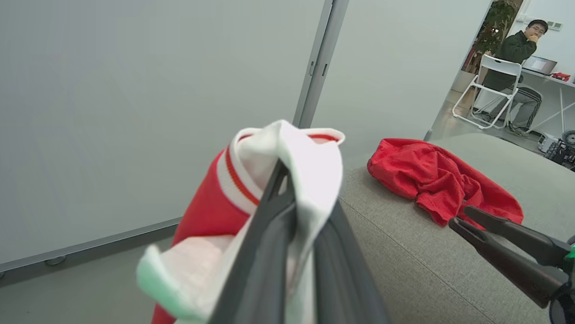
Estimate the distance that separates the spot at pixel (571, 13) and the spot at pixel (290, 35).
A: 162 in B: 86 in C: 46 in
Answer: A
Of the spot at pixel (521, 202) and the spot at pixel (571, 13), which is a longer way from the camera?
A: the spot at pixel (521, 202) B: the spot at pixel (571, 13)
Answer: B
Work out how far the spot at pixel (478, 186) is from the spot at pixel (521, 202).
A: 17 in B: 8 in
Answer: B
